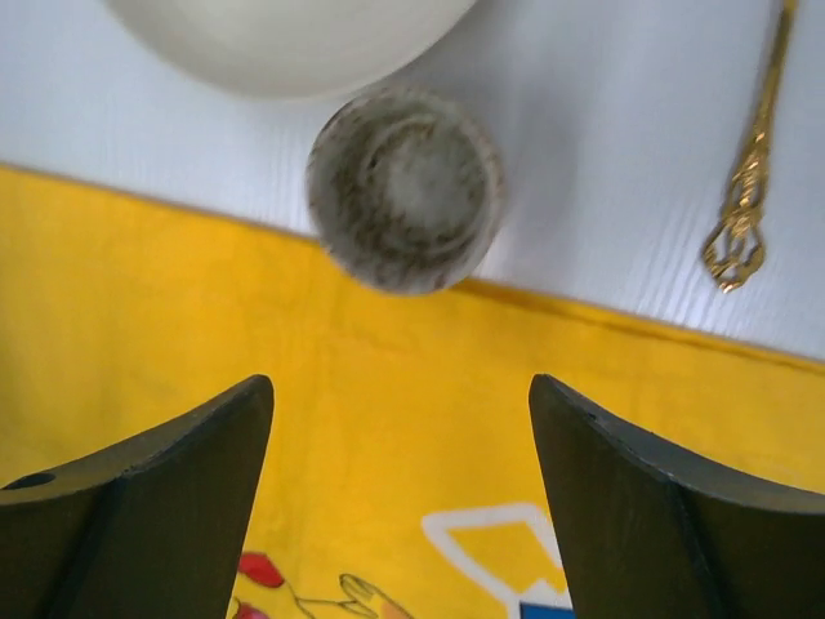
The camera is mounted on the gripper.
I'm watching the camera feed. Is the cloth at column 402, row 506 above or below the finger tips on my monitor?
Below.
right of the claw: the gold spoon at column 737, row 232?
Yes.
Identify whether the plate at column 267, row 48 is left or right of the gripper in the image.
Left.
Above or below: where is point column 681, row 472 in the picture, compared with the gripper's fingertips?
Below.
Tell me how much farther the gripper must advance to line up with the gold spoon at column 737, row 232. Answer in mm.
58 mm.
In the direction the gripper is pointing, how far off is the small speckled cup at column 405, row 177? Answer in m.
0.097 m.
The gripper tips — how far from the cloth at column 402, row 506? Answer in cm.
14.6 cm.
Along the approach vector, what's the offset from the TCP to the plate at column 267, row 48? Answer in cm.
13.7 cm.
